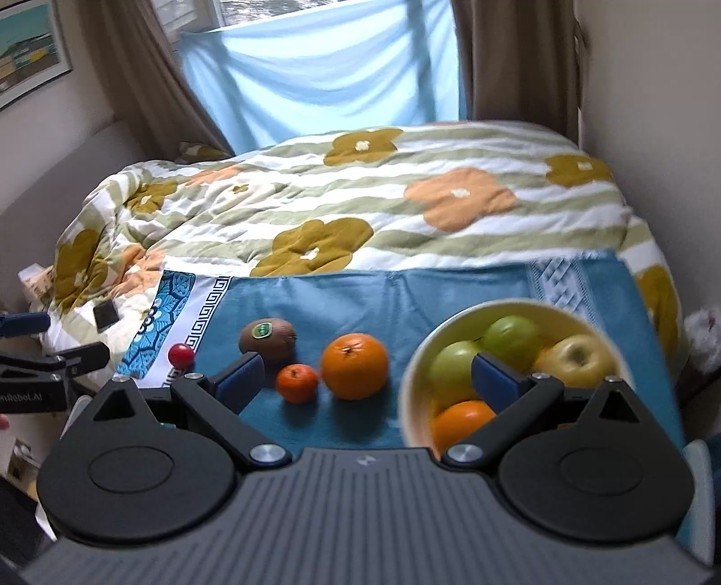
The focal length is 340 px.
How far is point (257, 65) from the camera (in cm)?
132.6
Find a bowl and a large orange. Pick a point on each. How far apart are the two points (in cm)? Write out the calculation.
Bowl: pixel (557, 323), depth ≈ 28.2 cm
Large orange: pixel (354, 364), depth ≈ 27.8 cm
Gap in the image plane ≈ 19.5 cm
Depth gap = 28.2 − 27.8 = 0.4 cm
Total distance = √(gap in the image plane² + depth gap²) = √(19.5² + 0.4²) = 19.5 cm
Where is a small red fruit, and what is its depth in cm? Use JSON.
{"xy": [181, 356], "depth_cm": 34.7}
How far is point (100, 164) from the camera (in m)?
1.16
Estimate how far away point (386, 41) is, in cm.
123.0
